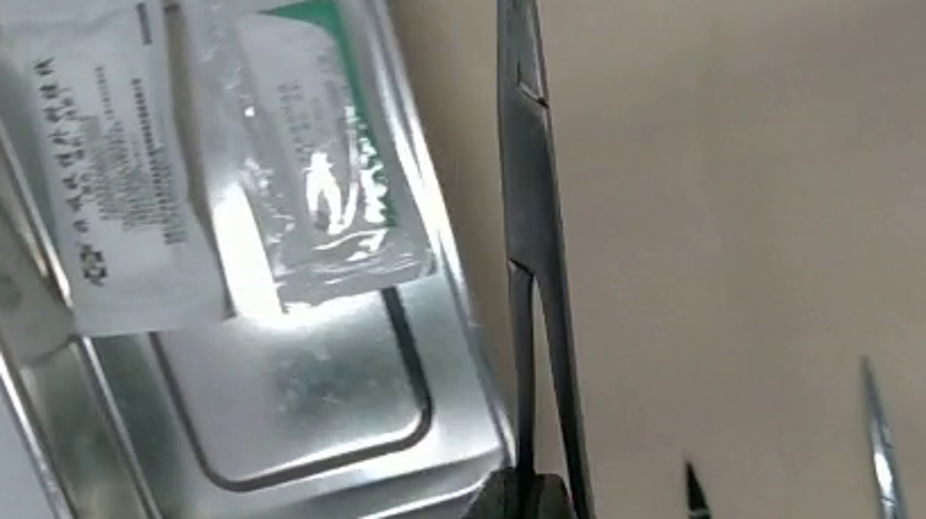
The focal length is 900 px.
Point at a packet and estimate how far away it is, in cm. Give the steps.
Location: (80, 16)
Edges: (38, 160), (175, 131)
Size in pixels = √((175 - 38)² + (160 - 131)²) = 140 px
Actual size ≈ 5.0 cm
Distance = focal length · actual size / size in pixels = 900 · 5.0 / 140 = 32.1 cm
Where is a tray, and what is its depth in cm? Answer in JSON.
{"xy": [237, 468], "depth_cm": 33.9}
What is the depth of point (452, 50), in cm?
30.3
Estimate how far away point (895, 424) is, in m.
0.336
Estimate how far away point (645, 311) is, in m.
0.325
